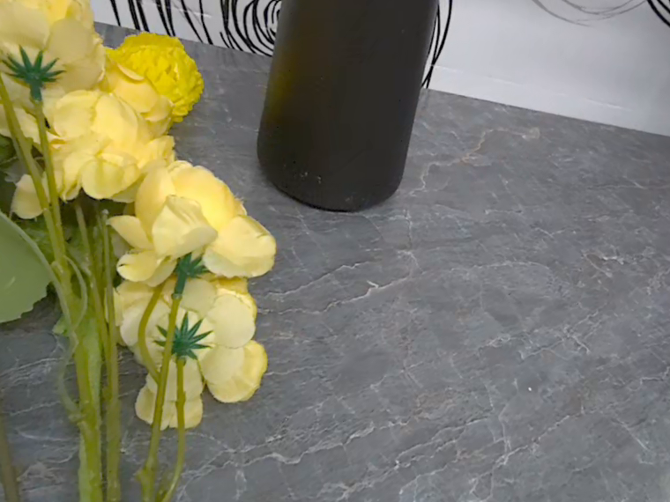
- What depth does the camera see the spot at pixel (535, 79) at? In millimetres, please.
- I'd estimate 619 mm.
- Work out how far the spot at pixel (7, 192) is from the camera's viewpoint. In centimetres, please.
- 31.3 cm, roughly.
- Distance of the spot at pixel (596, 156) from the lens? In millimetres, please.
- 544 mm or so.
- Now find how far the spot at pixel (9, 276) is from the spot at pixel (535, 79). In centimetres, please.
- Somewhere around 52.7 cm.
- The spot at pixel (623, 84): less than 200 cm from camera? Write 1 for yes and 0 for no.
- 1
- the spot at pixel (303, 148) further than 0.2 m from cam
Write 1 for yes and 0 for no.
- 1
